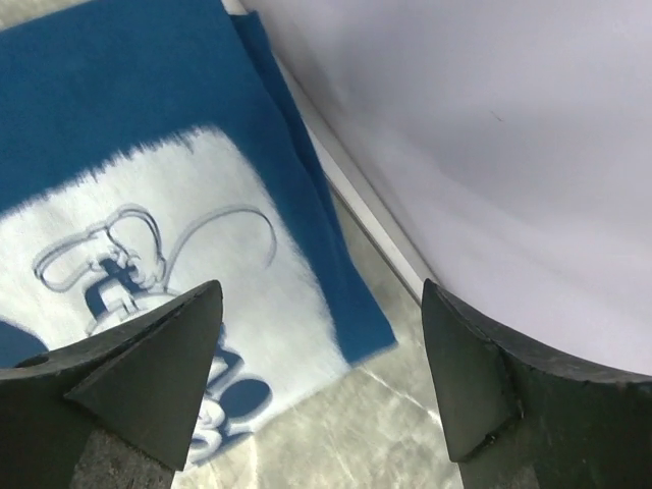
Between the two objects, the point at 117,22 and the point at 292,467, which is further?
the point at 292,467

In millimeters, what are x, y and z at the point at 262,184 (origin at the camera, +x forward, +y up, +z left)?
(184, 26, 33)

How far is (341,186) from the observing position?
0.23m

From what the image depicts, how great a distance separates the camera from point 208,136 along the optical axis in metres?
0.18

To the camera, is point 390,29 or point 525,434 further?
point 390,29

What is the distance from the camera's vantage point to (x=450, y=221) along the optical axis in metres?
0.20

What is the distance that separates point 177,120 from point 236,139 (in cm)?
2.6

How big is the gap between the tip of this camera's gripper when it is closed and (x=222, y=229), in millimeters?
59

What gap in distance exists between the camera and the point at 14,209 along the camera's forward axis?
157mm

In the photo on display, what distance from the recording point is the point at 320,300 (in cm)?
19.6

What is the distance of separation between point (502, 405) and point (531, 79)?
0.08 m

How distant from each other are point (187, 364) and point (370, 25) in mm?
127

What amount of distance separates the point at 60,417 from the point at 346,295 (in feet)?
0.49

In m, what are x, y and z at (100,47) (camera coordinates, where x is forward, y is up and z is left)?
(0.159, 0.078, 0.094)

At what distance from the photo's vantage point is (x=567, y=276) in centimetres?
15.3

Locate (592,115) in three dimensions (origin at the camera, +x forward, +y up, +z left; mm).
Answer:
(97, 31, -63)

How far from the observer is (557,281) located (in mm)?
160

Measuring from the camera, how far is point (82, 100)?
15.9 cm

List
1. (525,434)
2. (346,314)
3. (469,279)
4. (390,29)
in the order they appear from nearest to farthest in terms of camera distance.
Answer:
(525,434), (390,29), (346,314), (469,279)

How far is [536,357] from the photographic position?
0.08 m

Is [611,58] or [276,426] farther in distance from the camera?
[276,426]

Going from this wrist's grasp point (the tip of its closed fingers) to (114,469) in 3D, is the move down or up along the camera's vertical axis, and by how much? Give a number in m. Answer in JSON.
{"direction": "down", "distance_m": 0.027}

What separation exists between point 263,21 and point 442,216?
5.37 inches

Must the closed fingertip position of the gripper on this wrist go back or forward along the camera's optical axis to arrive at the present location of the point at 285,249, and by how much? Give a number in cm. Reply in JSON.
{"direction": "forward", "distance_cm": 3.9}

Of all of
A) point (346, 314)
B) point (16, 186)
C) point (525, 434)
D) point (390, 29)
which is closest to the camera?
point (525, 434)

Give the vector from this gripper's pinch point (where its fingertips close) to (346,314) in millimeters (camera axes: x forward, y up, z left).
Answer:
(56, -18, -12)

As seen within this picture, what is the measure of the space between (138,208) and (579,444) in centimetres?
16.9
